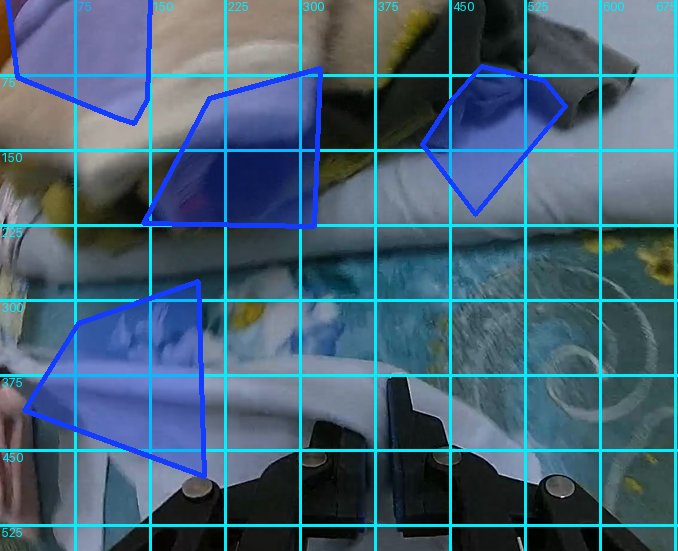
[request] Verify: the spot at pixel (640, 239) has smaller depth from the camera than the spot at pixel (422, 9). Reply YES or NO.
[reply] NO
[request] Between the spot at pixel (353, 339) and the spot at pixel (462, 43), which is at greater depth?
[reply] spot at pixel (353, 339)
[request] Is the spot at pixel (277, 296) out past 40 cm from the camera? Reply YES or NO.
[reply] NO
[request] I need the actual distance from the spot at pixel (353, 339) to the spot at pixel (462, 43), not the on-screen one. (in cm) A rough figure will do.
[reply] 18
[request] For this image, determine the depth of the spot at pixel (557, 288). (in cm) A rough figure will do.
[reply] 19
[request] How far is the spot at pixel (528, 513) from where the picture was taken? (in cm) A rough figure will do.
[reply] 6
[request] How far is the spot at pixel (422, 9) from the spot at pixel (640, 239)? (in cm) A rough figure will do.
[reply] 19
